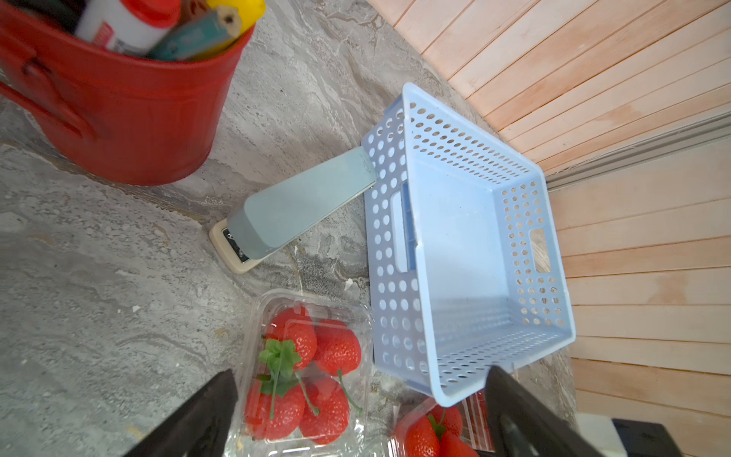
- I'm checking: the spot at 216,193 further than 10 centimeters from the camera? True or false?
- true
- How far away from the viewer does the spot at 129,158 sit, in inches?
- about 5.4 inches
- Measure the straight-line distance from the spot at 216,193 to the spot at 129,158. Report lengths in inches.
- about 2.4 inches
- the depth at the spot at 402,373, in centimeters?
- about 21.4 centimeters
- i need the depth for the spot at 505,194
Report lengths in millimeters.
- about 454 millimeters
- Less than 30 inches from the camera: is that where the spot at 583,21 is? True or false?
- true
